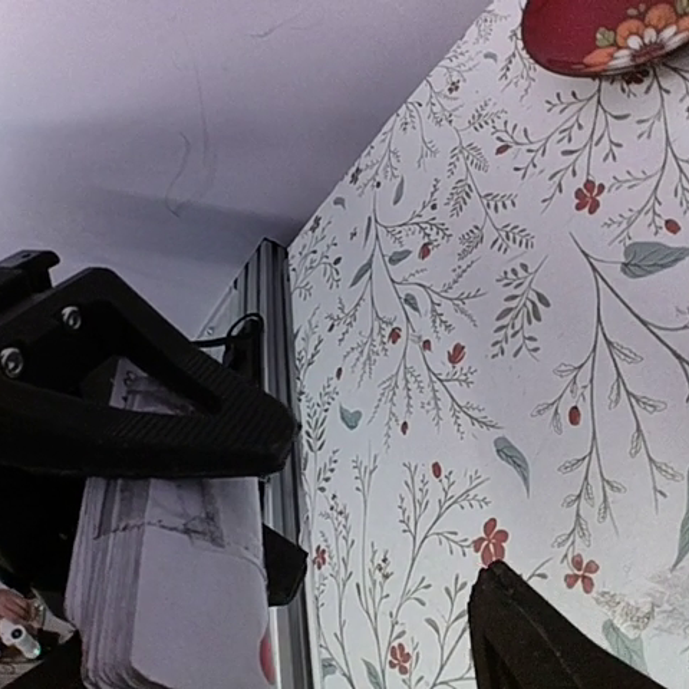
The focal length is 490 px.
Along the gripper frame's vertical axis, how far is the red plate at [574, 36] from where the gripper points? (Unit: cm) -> up by 15.4 cm
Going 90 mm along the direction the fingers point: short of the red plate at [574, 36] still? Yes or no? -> yes
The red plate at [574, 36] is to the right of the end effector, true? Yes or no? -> yes
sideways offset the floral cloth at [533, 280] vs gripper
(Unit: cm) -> right by 10.2 cm
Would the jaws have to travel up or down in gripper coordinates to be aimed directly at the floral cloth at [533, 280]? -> up
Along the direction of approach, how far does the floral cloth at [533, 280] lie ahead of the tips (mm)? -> approximately 146 mm
